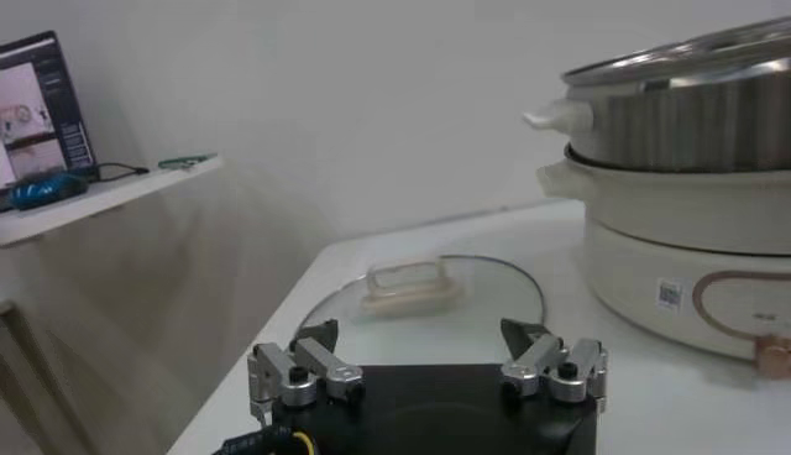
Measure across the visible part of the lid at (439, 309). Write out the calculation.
True span ≈ 28.2 cm
Edge pixels: (311, 313), (542, 306)
Span in pixels = √((542 - 311)² + (313 - 306)²) = 231 px
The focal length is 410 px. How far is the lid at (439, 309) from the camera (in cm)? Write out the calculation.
Depth = focal length · true span / span in pixels = 410 · 28.2 / 231 = 50.1 cm
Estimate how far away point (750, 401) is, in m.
0.27
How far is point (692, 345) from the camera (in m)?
0.31
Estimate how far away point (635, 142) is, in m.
0.29
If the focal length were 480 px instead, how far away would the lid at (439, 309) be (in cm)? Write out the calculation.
Depth = focal length · true span / span in pixels = 480 · 28.2 / 231 = 58.6 cm
